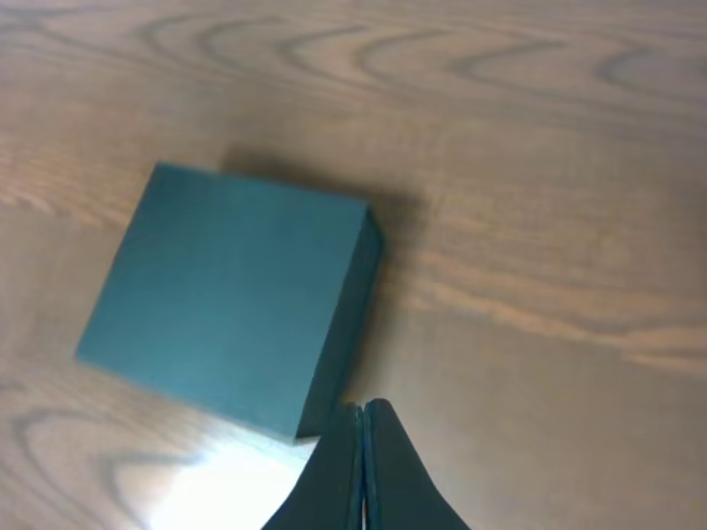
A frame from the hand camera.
How far does the camera sit from the spot at pixel (13, 387)? Answer: 0.487 meters
Who's closer to the camera, the spot at pixel (279, 395) or the spot at pixel (653, 71)? Answer: the spot at pixel (279, 395)
Is the spot at pixel (688, 455) more distant from the camera than 0.6 meters? Answer: nope
Could you work out the distance between the spot at pixel (234, 145) and the spot at pixel (653, 71)? Answer: 0.412 meters
Tell me which of the spot at pixel (318, 195) and the spot at pixel (234, 145) is more distant from the lens. Answer: the spot at pixel (234, 145)
From the camera, how far is the spot at pixel (270, 178)? Answer: 0.489 meters
